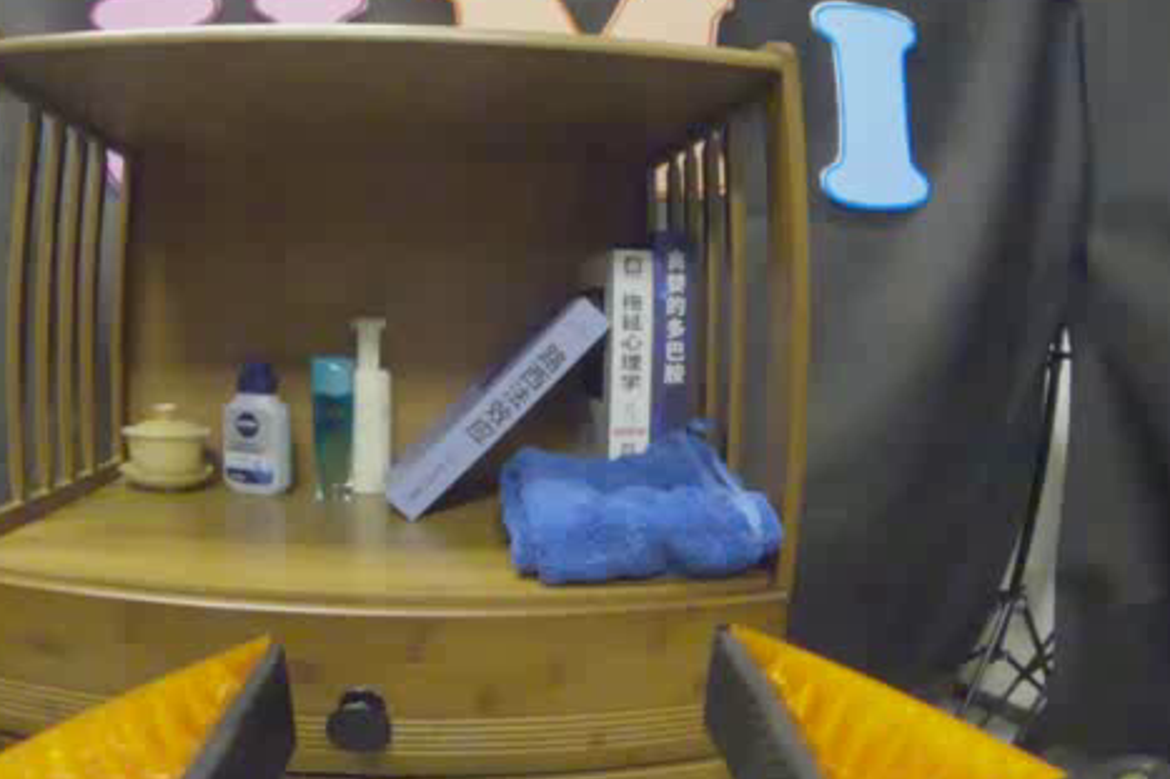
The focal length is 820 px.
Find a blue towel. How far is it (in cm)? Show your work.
Location: (647, 512)
Endpoints: (506, 530), (754, 492)
Apparent size = √((754 - 506)² + (530 - 492)²) = 251 px
Physical size ≈ 16.1 cm
Depth = focal length × physical size / apparent size = 820 × 16.1 / 251 = 52.6 cm
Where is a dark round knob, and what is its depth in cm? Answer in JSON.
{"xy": [357, 720], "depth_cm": 40.9}
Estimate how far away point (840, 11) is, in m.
0.948
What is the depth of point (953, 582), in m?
1.039
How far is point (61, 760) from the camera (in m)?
0.089
